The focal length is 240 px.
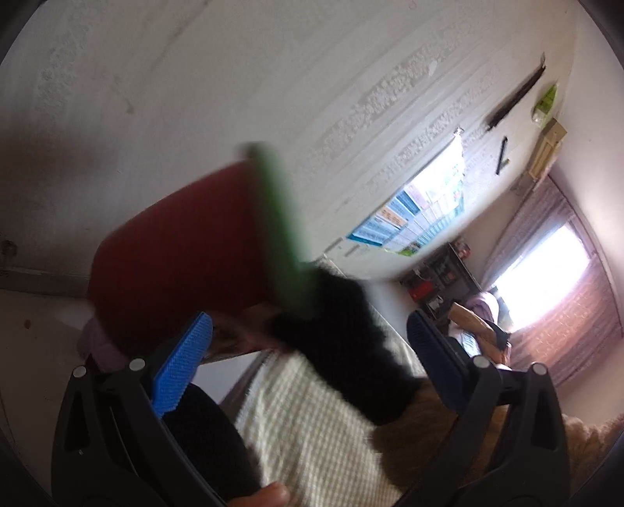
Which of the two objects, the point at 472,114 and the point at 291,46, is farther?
the point at 472,114

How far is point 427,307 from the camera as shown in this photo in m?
2.524

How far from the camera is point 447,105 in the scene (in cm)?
51.6

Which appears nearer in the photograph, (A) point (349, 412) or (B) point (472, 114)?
(A) point (349, 412)

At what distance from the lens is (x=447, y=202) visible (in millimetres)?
1202

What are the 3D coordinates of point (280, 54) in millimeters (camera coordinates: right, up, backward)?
(-45, 279, -268)

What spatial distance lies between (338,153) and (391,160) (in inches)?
8.03

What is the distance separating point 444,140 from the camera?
0.660 metres

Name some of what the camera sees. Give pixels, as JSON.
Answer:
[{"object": "red bin", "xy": [176, 264]}, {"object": "black sleeve", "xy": [343, 332]}]

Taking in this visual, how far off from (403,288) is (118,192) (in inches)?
106.51

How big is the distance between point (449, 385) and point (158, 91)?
40.3 centimetres

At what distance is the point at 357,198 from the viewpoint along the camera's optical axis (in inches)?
28.15

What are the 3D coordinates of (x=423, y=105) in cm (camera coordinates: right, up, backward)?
(28.5, 35.2, -48.2)

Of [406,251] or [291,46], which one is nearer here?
[291,46]

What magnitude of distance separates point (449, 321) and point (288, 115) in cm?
263.5

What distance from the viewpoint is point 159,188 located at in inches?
14.17

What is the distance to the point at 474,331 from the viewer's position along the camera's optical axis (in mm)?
1426

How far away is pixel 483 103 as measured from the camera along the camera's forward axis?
0.561 meters
